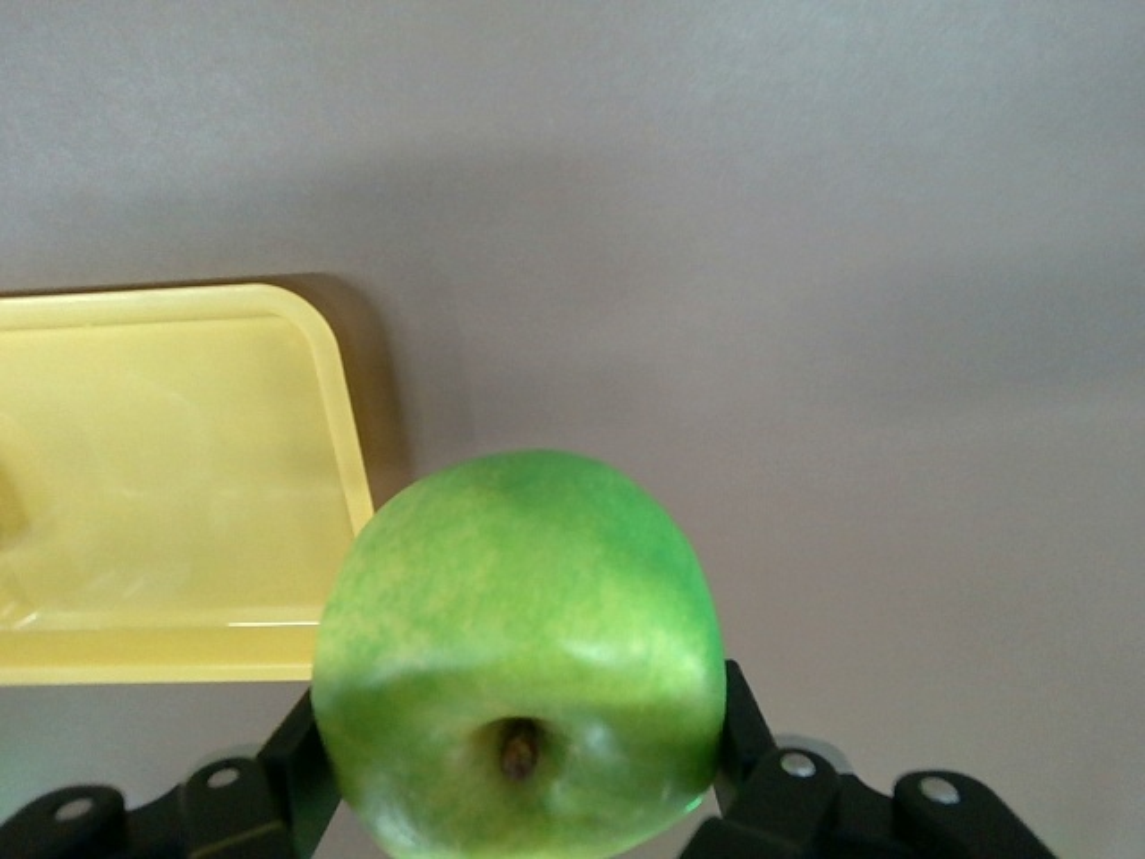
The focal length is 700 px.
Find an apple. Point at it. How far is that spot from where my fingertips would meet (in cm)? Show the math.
Where the fingertips would meet: pixel (531, 684), depth ≈ 16.4 cm
Apple: pixel (519, 693), depth ≈ 10.7 cm
Ahead = object depth − fingertip depth = 10.7 − 16.4 = -5.7 cm
Right of the fingertips ≈ 0.2 cm
Down from the fingertips ≈ -1.9 cm
Total distance = √(ahead² + right² + down²) = √((-5.7)² + 0.2² + (-1.9)²) = 6.0 cm
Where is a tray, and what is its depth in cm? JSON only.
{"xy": [185, 493], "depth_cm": 42.5}
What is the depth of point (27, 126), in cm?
34.0
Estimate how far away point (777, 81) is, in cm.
31.9
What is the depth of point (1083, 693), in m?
0.47
